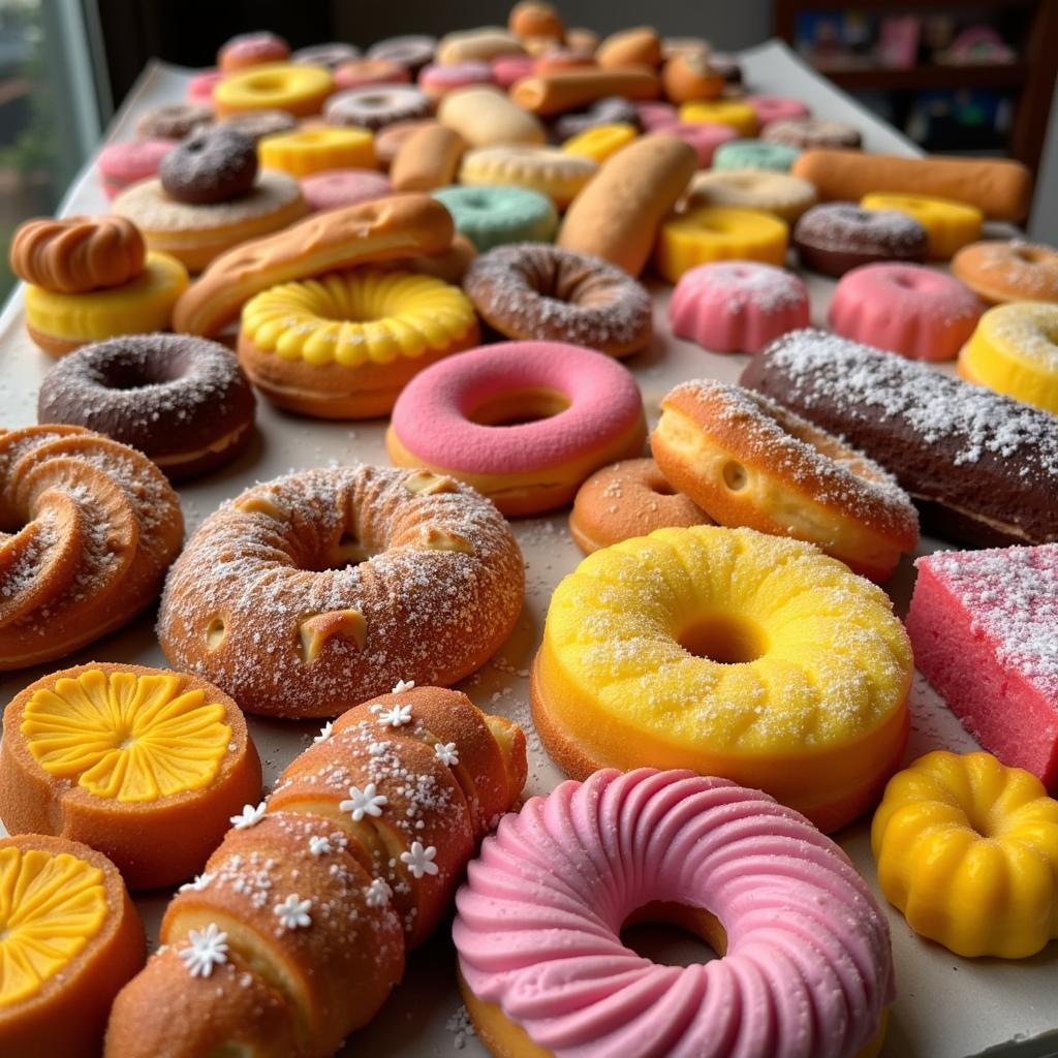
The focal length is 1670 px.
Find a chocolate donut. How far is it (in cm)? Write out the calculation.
Location: (156, 398)
Edges: (45, 377), (253, 416)
Span in pixels = √((253 − 45)² + (416 − 377)²) = 212 px
Physical span ≈ 7.3 cm
Distance = focal length × physical span ÷ span in pixels = 1670 × 7.3 ÷ 212 = 57.5 cm
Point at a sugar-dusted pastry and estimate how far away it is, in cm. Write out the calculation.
Location: (728, 668)
Edges: (543, 630), (906, 704)
Span in pixels = √((906 − 543)² + (704 − 630)²) = 370 px
Physical span ≈ 10.0 cm
Distance = focal length × physical span ÷ span in pixels = 1670 × 10.0 ÷ 370 = 45.1 cm
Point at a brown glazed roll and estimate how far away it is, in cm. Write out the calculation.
Location: (922, 178)
Edges: (792, 167), (1031, 190)
Span in pixels = √((1031 − 792)² + (190 − 167)²) = 240 px
Physical span ≈ 11.5 cm
Distance = focal length × physical span ÷ span in pixels = 1670 × 11.5 ÷ 240 = 80.0 cm
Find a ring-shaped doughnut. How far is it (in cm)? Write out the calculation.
Location: (782, 476)
Edges: (661, 412), (915, 546)
Span in pixels = √((915 − 661)² + (546 − 412)²) = 287 px
Physical span ≈ 8.7 cm
Distance = focal length × physical span ÷ span in pixels = 1670 × 8.7 ÷ 287 = 50.6 cm
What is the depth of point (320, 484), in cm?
52.3
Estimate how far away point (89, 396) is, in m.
0.561
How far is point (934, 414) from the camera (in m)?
0.537
